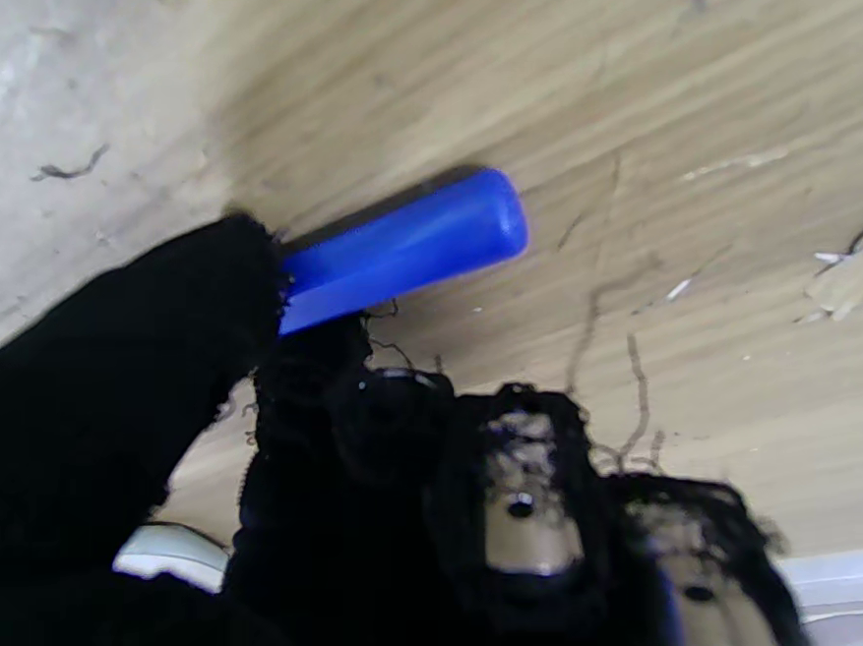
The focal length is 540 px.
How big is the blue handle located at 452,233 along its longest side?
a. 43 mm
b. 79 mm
a. 43 mm
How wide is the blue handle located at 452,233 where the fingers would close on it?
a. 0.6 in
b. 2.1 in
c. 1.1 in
a. 0.6 in
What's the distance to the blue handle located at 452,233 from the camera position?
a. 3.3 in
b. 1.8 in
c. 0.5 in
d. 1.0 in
a. 3.3 in
